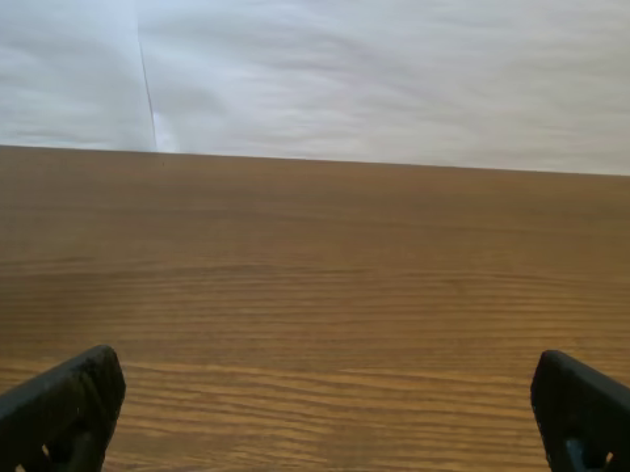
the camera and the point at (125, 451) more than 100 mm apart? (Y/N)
Y
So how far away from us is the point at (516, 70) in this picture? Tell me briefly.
Close to 567 mm.
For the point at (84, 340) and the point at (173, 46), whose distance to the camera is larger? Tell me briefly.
I think the point at (173, 46).
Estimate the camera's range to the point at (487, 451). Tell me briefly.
Somewhere near 262 mm.
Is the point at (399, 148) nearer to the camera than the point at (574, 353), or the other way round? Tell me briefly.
The point at (574, 353) is in front.
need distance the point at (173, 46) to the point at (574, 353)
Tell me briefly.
Around 563 mm, point to point.
